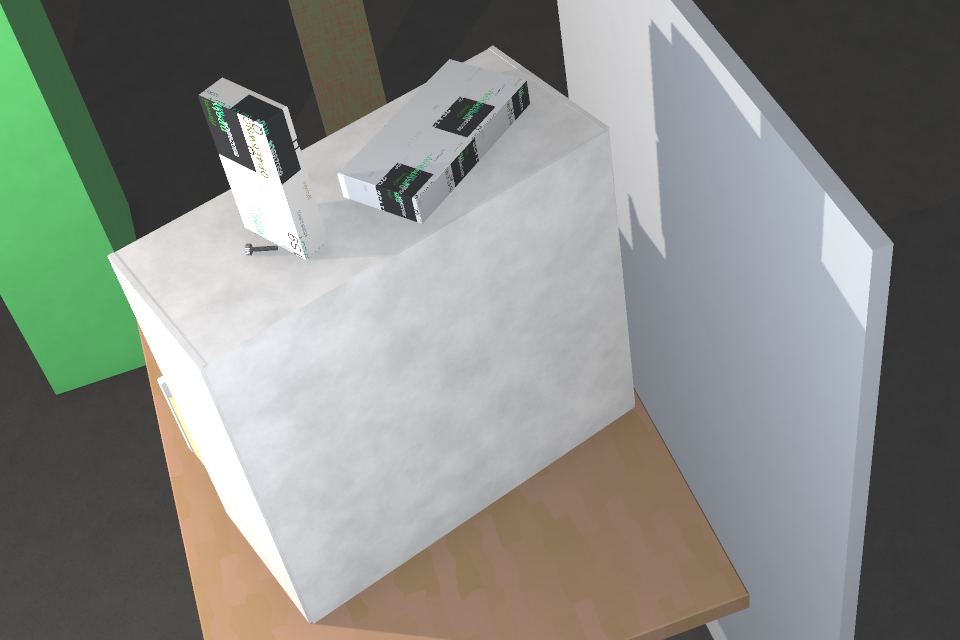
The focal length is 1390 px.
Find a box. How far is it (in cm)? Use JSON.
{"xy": [264, 166], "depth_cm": 130.3}
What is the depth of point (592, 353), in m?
1.65
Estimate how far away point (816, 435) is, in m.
1.52
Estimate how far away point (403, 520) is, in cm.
160.9
